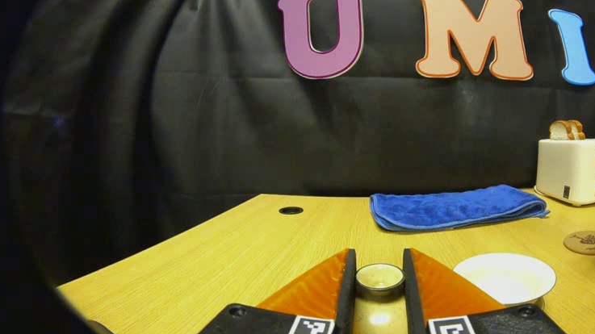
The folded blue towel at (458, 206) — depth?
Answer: 0.413 m
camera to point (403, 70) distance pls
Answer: 0.560 m
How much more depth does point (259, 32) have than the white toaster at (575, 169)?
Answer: 0.358 m
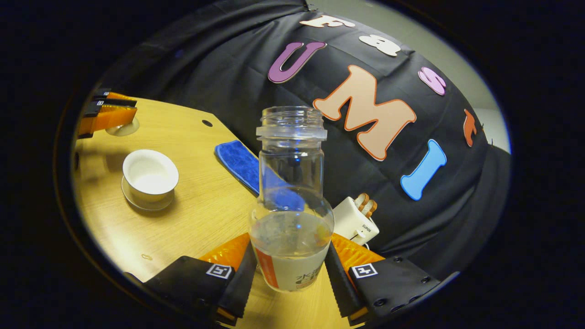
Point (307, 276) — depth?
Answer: 0.089 m
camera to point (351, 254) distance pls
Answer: 0.088 m
